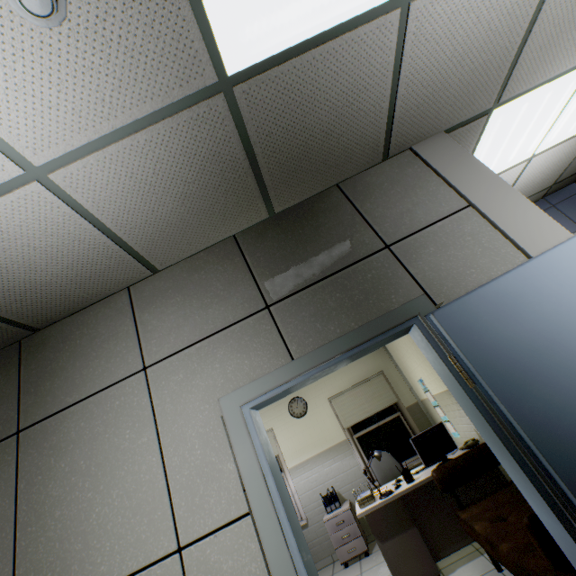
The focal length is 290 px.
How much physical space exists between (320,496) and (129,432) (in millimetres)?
4837

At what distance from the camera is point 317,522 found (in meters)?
5.39

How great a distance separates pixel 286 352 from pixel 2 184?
167 centimetres

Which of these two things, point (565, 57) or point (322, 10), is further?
point (565, 57)

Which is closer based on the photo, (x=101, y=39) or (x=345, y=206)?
(x=101, y=39)

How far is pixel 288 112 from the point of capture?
5.40ft

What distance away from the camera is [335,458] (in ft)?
19.0

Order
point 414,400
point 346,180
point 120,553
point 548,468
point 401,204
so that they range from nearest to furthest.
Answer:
point 548,468
point 120,553
point 401,204
point 346,180
point 414,400

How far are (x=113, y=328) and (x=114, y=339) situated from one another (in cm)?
9

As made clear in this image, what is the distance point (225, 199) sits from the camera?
195cm

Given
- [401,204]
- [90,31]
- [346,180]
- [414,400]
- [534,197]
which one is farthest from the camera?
[414,400]

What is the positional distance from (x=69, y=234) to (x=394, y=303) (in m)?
1.99

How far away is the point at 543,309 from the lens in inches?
58.6

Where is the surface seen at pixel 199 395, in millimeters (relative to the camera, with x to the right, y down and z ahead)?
(-548, 664, 1779)

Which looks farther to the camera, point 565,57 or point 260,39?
point 565,57

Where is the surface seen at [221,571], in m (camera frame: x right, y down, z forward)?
(-0.32, 1.36, 1.39)

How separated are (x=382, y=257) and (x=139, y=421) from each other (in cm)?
187

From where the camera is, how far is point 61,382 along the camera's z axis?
1997 mm

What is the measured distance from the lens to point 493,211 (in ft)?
6.29

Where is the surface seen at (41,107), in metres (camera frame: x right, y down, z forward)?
(-1.02, -0.75, 1.19)

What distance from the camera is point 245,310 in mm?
1973

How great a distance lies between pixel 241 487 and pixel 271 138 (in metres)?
1.97

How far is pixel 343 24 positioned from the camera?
1421 millimetres
